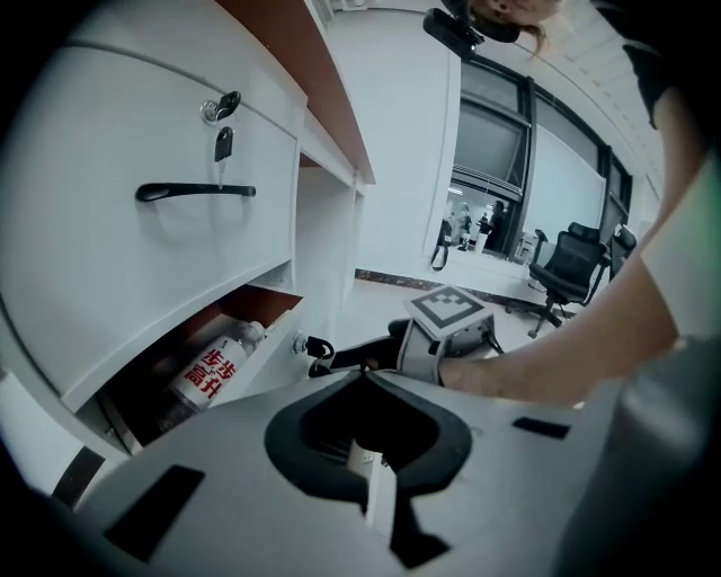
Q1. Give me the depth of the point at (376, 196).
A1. 1.198 metres

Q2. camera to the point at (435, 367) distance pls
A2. 0.103 metres

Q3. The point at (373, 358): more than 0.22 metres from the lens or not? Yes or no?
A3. no

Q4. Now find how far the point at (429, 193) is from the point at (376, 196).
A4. 0.404 metres

